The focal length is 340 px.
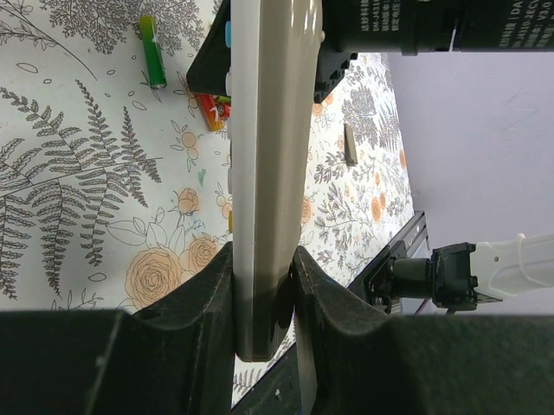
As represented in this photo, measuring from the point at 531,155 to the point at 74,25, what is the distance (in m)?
0.76

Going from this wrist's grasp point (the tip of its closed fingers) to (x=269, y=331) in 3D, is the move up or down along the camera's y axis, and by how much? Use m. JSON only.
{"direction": "down", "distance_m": 0.022}

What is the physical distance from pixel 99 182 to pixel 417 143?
706mm

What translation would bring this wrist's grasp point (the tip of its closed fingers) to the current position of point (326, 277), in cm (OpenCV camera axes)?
(1.9, 0.3, -4.6)

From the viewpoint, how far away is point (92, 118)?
18.5 cm

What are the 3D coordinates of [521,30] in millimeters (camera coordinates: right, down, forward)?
(99, -71, 132)

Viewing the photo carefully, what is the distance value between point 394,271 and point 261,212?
48.9 centimetres

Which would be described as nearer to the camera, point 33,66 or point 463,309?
point 33,66

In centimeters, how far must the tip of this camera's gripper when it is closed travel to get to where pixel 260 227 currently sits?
5.7

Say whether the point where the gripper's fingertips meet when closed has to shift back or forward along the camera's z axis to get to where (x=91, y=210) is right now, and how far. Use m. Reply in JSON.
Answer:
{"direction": "forward", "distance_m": 0.030}

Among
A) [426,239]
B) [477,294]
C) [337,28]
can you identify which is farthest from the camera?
[426,239]

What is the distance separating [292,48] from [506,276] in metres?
0.44

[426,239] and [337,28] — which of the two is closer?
[337,28]

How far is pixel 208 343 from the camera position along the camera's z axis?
0.229ft

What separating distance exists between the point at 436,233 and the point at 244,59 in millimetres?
800

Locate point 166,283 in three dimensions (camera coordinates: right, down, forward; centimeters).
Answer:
(-6.5, 4.6, 21.3)

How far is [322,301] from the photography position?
8.5cm

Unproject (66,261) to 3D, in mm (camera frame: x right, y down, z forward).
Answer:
(-101, 25, 167)

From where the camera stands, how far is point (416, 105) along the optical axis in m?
0.72

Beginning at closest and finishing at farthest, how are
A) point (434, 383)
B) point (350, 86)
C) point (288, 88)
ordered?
point (434, 383) → point (288, 88) → point (350, 86)

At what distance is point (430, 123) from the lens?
0.72 m

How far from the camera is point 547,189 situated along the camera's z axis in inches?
25.14

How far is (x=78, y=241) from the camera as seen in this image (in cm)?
17.3

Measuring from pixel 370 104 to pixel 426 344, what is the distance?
0.58 m

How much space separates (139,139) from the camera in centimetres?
20.8

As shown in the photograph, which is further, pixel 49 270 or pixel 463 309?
pixel 463 309

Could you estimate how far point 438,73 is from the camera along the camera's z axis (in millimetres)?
688
